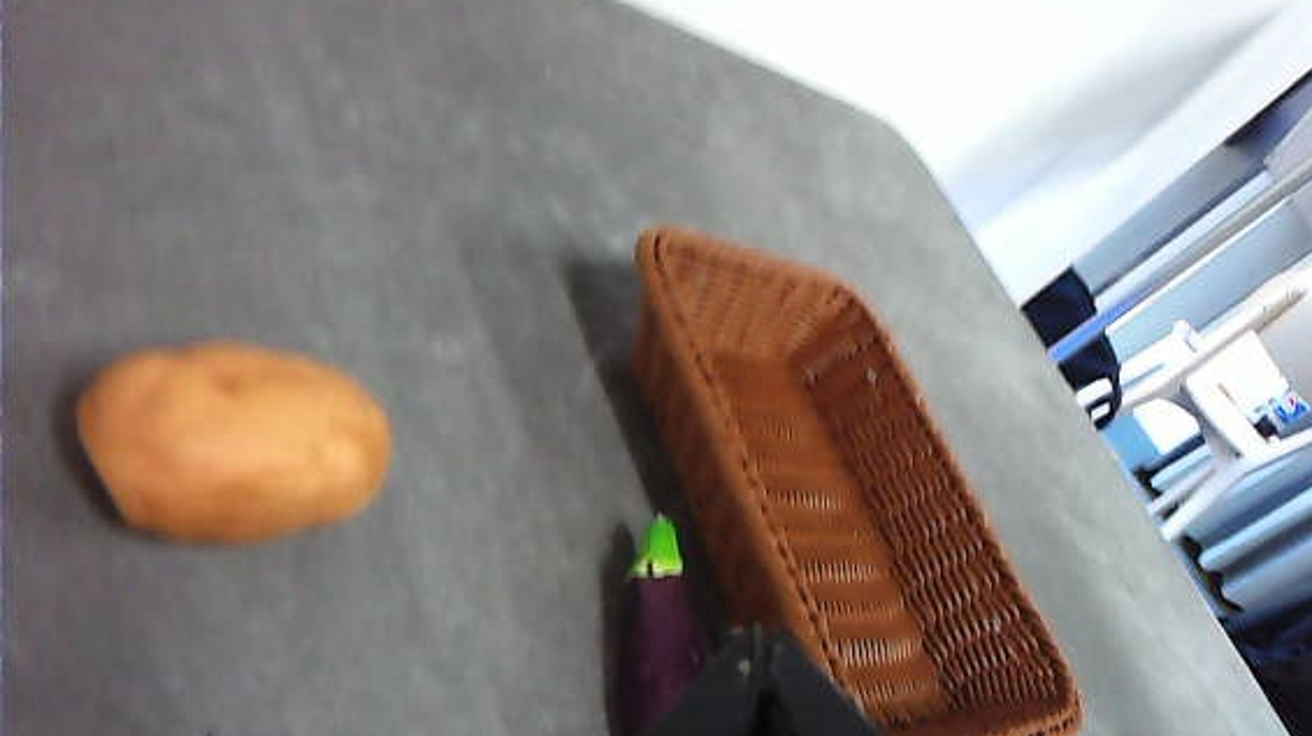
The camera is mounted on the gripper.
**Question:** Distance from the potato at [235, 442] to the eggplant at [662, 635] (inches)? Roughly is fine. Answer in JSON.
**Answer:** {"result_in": 7}

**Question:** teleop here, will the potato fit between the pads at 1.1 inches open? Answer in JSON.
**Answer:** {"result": false}

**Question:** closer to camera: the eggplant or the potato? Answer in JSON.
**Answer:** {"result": "potato"}

